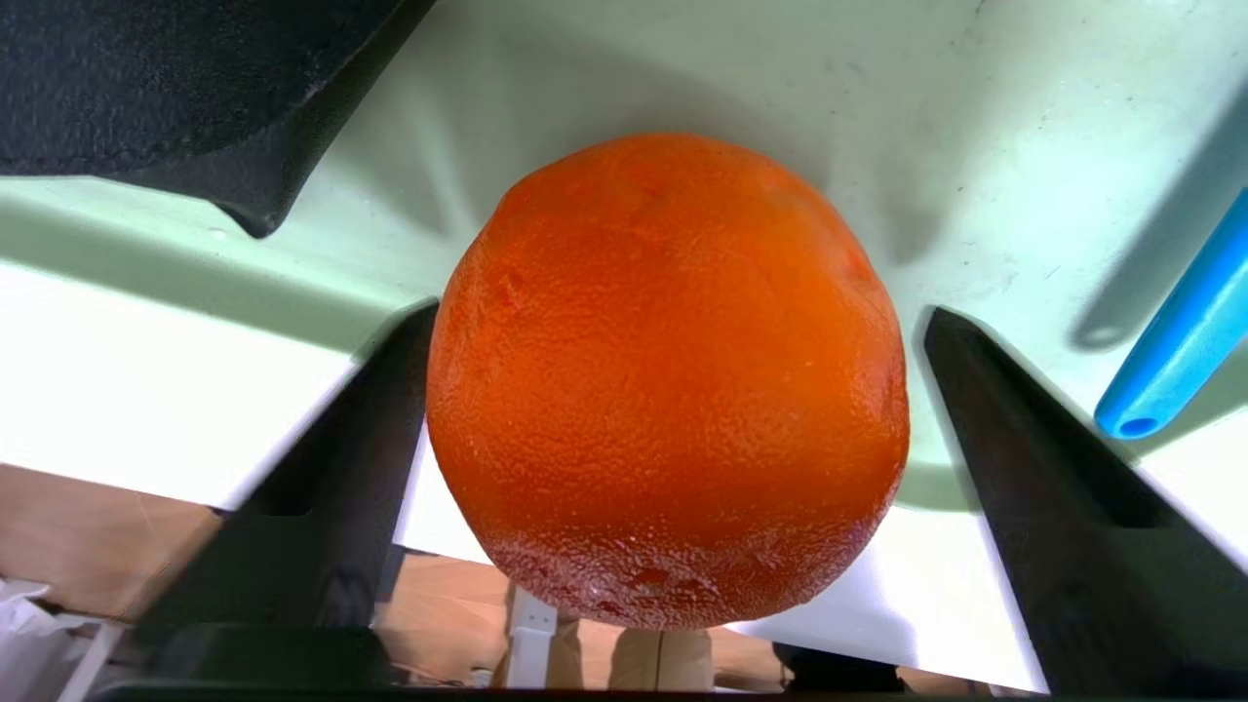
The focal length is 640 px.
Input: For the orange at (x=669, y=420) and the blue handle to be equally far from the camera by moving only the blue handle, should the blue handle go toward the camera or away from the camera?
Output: toward the camera
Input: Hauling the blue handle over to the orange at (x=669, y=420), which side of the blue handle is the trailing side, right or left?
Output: right
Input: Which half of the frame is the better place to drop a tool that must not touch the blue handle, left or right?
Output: left
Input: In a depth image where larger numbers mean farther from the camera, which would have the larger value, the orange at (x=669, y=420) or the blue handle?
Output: the blue handle
